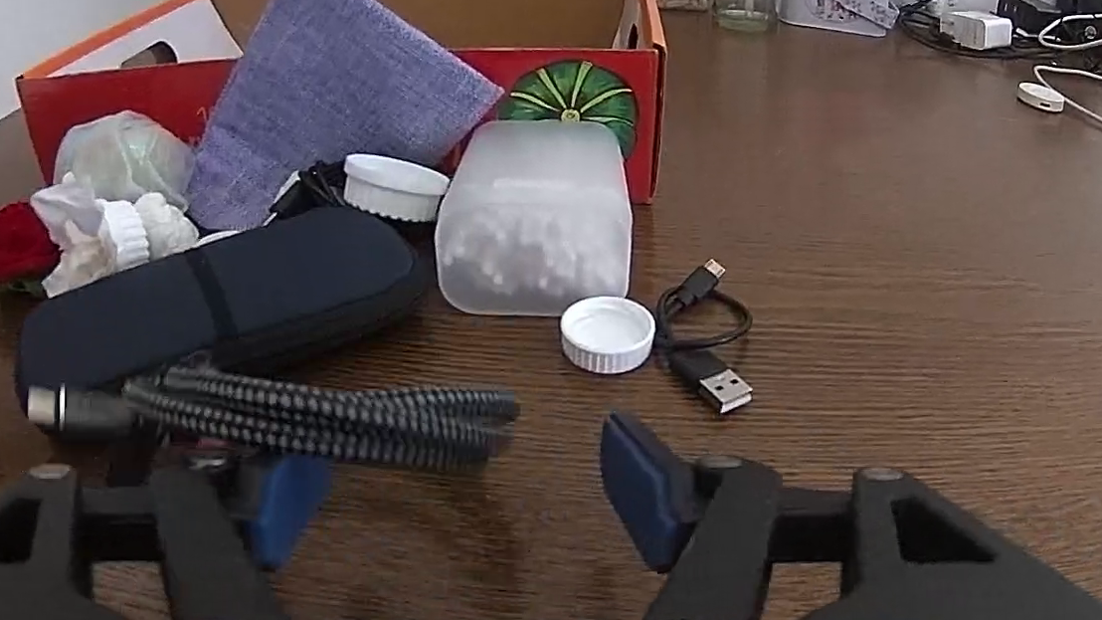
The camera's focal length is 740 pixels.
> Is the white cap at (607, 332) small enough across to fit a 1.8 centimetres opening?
No.
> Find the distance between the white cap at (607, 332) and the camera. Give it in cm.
23.1 centimetres.
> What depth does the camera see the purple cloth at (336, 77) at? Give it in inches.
11.5 inches.
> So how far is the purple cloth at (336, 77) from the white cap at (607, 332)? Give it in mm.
151 millimetres.
